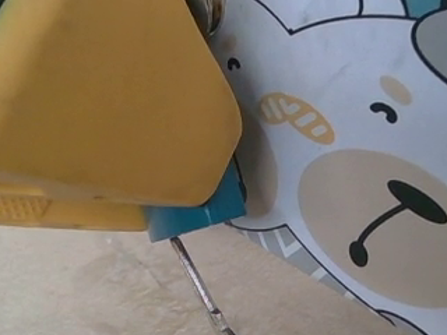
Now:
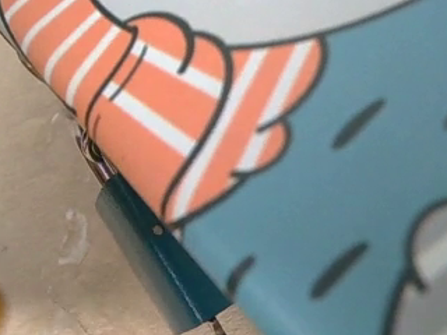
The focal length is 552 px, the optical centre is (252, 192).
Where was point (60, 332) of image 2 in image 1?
[123, 265]
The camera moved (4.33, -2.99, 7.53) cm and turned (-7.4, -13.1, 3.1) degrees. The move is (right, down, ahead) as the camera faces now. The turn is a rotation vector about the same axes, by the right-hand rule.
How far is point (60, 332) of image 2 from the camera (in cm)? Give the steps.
Match in image 1: (123, 265)
Lens distortion: small
With the camera's turn undone = (123, 265) rotated by (7.4, 13.1, -3.1) degrees = (254, 195)
Disparity in x = 254 - 60 = 194 px
Pixels from centre = 254 - 252 = 2 px
Depth = (focal length * move right - pixels from centre * move ahead) / disparity = (552 * 4.33 - 2 * 7.53) / 194 = (2390.16 - 15.06) / 194 = 2375.1 / 194 = 12.2 cm
